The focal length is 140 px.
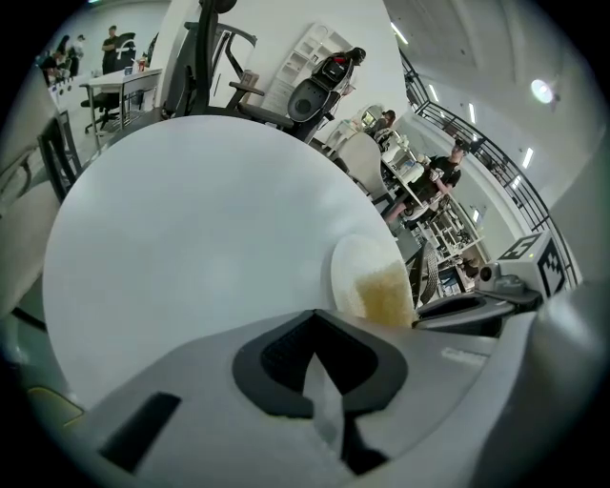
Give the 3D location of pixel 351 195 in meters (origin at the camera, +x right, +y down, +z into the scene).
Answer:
(0.087, -0.098, 0.288)

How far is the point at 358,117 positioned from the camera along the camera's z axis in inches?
86.88

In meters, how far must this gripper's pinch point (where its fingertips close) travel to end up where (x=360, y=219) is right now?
0.194

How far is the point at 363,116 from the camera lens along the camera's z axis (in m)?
2.204

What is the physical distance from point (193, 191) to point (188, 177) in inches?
0.81

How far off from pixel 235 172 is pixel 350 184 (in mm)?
257

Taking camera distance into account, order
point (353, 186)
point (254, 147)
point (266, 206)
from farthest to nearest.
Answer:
point (353, 186)
point (254, 147)
point (266, 206)

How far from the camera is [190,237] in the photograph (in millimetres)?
90

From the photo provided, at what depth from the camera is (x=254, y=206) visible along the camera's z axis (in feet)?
0.457

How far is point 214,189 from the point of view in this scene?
0.406 ft

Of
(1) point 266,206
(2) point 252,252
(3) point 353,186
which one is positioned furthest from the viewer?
(3) point 353,186

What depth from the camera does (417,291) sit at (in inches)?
20.83

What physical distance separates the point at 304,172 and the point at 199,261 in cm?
20.5

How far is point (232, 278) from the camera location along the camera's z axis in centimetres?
9.6

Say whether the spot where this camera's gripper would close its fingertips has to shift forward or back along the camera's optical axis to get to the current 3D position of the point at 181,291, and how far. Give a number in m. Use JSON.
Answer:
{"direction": "back", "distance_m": 0.039}

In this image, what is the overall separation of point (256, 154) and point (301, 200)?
0.322 feet

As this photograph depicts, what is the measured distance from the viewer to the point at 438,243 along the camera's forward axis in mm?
3123

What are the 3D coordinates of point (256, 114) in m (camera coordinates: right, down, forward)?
(-0.195, -0.472, 0.412)

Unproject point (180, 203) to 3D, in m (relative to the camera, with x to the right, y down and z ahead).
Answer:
(-0.112, -0.034, 0.098)

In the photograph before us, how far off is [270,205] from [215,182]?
63 millimetres

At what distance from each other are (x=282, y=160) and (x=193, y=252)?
19.2 centimetres

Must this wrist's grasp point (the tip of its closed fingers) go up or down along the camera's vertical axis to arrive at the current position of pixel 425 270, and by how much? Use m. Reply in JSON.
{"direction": "down", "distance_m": 0.136}

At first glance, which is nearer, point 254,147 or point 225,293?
point 225,293

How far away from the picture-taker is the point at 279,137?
0.251m

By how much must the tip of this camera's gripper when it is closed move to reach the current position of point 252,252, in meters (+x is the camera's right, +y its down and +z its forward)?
(-0.056, -0.045, 0.005)

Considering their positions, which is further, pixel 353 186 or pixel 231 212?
pixel 353 186

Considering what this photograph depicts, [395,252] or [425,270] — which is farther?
[425,270]
